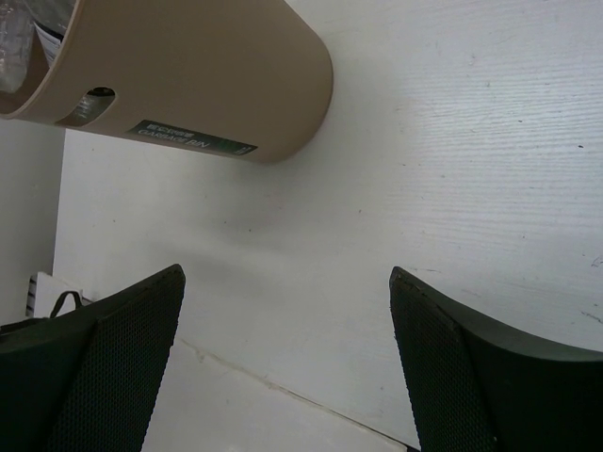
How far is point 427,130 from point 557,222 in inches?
4.96

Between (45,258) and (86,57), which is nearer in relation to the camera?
(86,57)

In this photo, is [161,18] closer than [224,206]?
Yes

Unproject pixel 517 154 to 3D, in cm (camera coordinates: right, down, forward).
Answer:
(16.7, -5.9, 28.2)

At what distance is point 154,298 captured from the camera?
120 mm

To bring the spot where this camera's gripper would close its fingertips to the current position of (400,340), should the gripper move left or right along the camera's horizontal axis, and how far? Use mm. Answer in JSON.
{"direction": "right", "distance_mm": 42}

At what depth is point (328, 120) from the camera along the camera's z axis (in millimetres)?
383

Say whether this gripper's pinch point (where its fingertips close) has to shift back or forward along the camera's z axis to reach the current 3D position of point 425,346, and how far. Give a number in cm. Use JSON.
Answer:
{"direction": "back", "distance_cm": 4.4}

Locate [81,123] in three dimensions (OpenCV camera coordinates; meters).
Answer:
(-0.142, -0.070, 0.236)

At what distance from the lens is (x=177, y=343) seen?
0.506 metres

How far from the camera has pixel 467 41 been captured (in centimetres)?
30.6

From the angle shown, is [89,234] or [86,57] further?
[89,234]

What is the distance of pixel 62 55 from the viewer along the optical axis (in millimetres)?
189

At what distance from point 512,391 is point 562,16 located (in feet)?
1.047

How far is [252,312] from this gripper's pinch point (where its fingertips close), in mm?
298

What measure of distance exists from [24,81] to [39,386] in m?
0.241

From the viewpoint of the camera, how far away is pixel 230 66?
272 millimetres

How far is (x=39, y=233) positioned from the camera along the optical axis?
0.802m

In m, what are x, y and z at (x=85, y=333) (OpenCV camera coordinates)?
(-0.049, 0.023, 0.083)

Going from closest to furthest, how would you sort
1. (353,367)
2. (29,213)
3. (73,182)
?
(353,367)
(73,182)
(29,213)

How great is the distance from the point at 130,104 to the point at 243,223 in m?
0.226

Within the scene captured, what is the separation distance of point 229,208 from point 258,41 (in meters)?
0.218

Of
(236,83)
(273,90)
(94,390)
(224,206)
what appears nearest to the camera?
(94,390)

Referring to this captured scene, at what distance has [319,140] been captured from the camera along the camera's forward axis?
1.273ft

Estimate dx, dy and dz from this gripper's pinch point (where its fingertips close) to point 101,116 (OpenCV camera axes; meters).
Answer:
(-0.123, -0.091, 0.087)

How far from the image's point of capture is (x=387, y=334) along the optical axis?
1.104 feet

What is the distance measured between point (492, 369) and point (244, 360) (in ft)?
1.328
